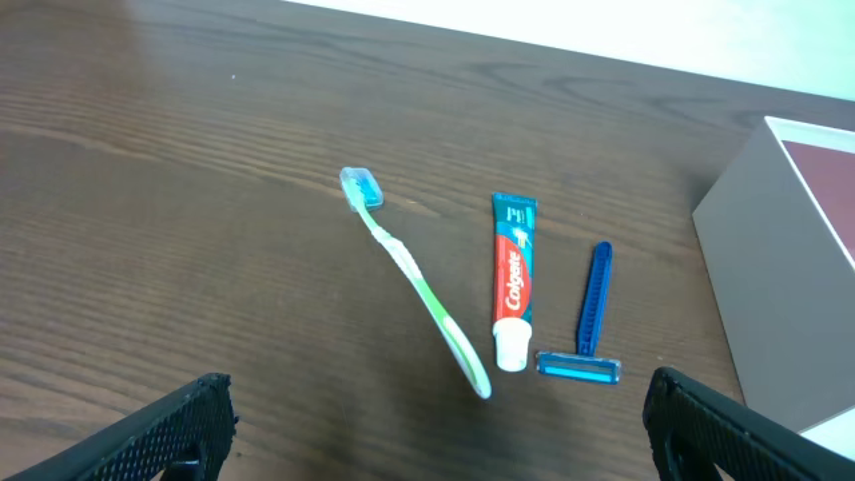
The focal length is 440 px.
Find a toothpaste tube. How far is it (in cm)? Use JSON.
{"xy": [515, 207], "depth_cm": 31.8}
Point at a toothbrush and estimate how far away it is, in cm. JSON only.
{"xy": [361, 187], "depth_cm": 31.8}
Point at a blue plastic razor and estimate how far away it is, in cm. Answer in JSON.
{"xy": [580, 366], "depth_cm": 24.2}
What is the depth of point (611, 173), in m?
0.381
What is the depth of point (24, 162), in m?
0.318
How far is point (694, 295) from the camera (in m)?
0.295
